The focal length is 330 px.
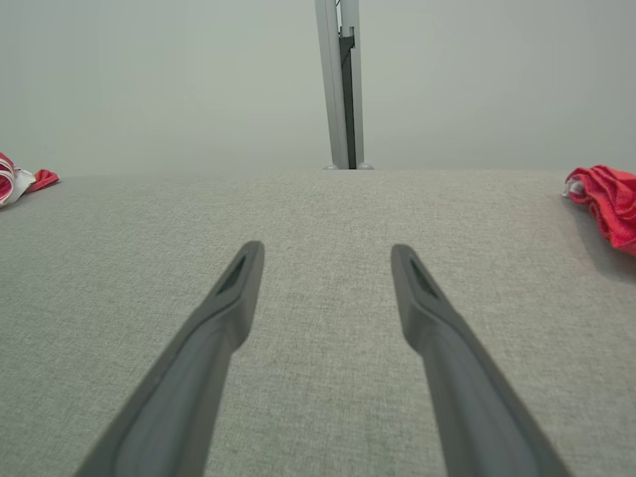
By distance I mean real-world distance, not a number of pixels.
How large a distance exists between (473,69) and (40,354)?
69.2cm

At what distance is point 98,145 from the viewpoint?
0.831 m

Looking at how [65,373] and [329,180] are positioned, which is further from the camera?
[329,180]

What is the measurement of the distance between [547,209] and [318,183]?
23.2 cm

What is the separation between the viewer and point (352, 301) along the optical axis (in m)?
0.215

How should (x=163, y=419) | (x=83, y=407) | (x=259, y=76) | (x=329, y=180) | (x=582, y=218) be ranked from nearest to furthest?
1. (x=163, y=419)
2. (x=83, y=407)
3. (x=582, y=218)
4. (x=329, y=180)
5. (x=259, y=76)

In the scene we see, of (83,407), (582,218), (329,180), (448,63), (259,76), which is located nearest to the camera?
(83,407)

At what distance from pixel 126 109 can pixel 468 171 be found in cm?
76.2

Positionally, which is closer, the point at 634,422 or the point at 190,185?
the point at 634,422

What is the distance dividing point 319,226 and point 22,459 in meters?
0.237

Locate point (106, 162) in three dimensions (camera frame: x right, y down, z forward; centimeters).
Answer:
(-55.1, -19.9, 85.7)

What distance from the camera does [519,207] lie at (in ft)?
0.937

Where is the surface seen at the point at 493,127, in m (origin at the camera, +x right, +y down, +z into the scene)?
(0.341, -0.216, 0.610)

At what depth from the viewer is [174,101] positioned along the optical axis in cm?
71.7

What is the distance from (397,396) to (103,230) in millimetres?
327

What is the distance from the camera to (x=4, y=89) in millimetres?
796

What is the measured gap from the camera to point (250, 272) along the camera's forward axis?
0.310ft

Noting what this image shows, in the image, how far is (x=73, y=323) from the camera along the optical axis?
9.13 inches

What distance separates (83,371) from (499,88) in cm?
69.8

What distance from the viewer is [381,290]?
0.219m

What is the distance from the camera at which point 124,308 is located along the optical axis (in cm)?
23.7

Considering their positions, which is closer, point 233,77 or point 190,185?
point 190,185

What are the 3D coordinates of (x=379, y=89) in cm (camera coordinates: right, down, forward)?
(11.9, -29.0, 62.0)
